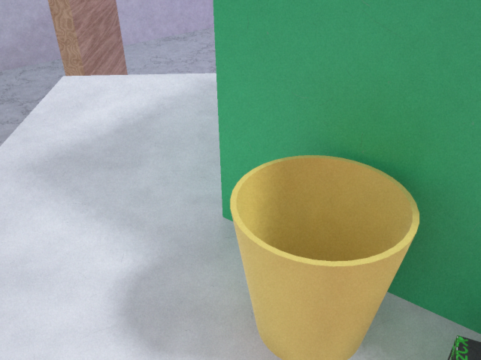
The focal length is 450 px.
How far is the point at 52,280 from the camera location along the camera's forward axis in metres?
0.300

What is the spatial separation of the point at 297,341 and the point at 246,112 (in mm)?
144

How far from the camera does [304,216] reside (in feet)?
0.887

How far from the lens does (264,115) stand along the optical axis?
281mm

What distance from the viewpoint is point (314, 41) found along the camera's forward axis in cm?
23.8

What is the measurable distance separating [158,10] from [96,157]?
3852 mm

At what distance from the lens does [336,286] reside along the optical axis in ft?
0.627

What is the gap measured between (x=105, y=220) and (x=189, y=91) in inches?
10.65

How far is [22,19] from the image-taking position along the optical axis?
3.312m

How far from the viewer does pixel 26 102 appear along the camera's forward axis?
2.865 metres

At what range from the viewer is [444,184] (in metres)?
0.231

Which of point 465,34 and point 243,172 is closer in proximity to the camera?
point 465,34

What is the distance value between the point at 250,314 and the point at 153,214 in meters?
0.127

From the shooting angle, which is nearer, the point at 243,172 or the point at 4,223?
the point at 243,172

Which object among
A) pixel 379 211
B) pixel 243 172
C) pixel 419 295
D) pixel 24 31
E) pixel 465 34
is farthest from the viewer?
pixel 24 31

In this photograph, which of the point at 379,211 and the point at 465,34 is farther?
the point at 379,211

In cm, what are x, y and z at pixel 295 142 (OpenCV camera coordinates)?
(3.4, -2.3, 27.7)

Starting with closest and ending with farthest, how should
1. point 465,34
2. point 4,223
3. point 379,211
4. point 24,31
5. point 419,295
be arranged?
point 465,34 < point 379,211 < point 419,295 < point 4,223 < point 24,31

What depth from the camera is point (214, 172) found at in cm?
41.1

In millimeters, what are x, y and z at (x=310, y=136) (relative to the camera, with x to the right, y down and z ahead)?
(42, -26, 268)

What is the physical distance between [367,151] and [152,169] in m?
0.227

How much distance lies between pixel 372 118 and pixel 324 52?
0.044 meters

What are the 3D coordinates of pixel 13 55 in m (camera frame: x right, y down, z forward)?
(-1.723, -0.948, 3.376)
